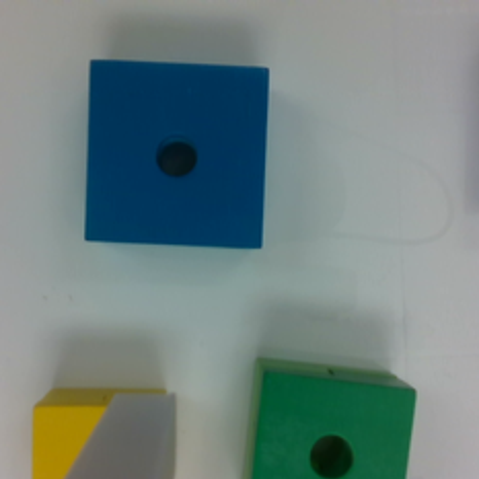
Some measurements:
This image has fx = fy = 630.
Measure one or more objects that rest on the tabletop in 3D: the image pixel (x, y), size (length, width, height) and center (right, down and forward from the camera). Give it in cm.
1. blue cube: [177, 153], [6.8, 6.7, 2.8], [-2.5, -3.2, 25.2] cm

